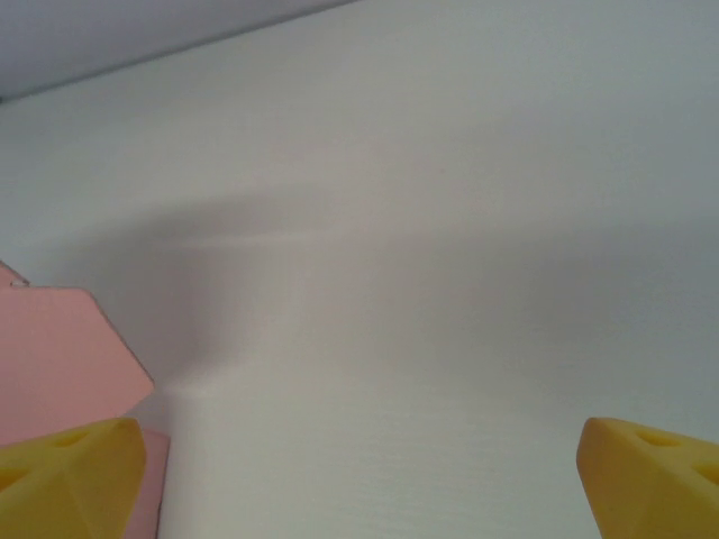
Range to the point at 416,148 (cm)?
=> roughly 32.7 cm
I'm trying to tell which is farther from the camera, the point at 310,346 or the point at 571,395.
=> the point at 310,346
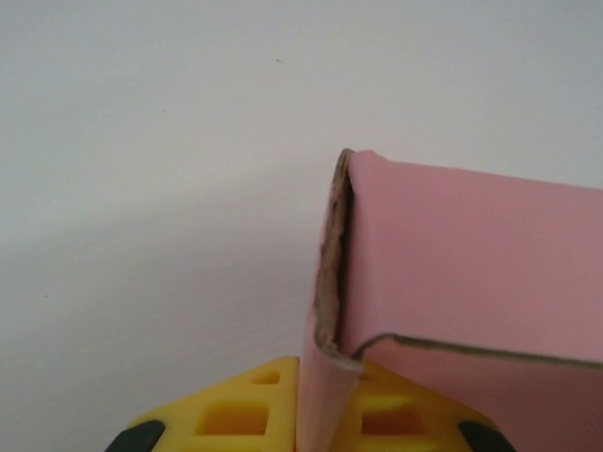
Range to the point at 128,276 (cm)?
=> roughly 15.9 cm
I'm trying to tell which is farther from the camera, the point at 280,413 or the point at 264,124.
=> the point at 264,124
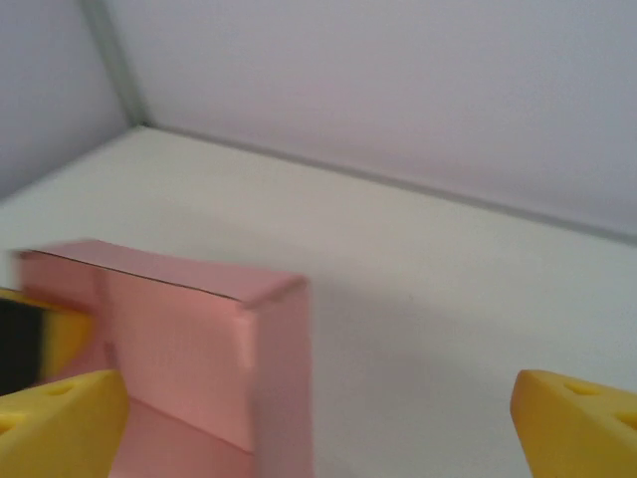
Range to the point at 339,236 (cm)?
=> roughly 46.2 cm
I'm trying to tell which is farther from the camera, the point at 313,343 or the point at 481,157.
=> the point at 481,157
